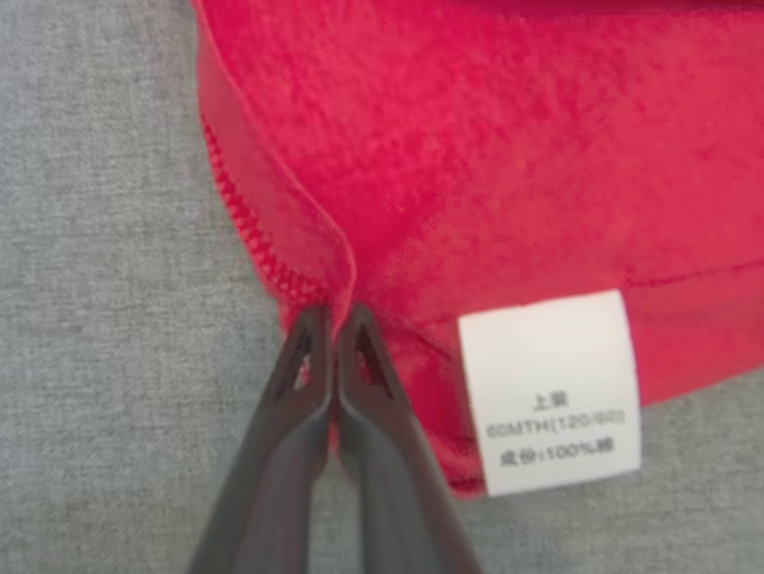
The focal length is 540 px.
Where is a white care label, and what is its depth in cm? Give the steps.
Pixel: (546, 352)
Endpoints: (538, 303), (568, 482)
Size in the image = sqrt((568 - 538)^2 + (482 - 303)^2) = 181 px
Real size: about 3.0 cm
Distance = focal length * real size / size in the image = 540 * 3.0 / 181 = 9.0 cm
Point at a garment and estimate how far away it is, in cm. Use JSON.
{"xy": [668, 108], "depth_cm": 10.1}
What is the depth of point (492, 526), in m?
0.107
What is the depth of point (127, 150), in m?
0.113
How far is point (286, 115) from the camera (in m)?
0.108
